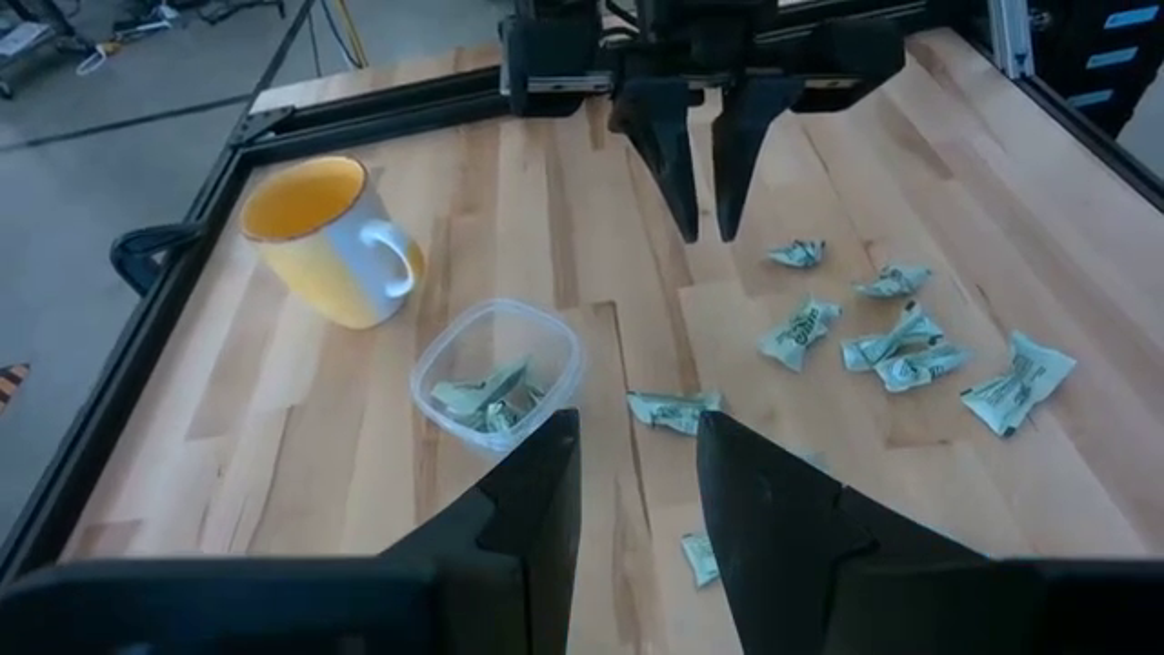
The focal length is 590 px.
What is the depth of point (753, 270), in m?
0.408
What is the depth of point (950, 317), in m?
0.356
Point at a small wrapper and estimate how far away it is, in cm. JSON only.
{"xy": [1004, 399], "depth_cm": 31.0}
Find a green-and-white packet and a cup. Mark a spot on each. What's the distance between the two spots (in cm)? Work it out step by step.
Green-and-white packet: pixel (866, 348), depth ≈ 34.3 cm
Cup: pixel (346, 257), depth ≈ 37.3 cm
Offset in the image plane ≈ 32.1 cm
Depth offset = 37.3 - 34.3 = 3.0 cm
Distance = sqrt(offset in the image plane^2 + depth offset^2) = sqrt(32.1^2 + 3.0^2) = 32.2 cm
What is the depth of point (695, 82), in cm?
28.6
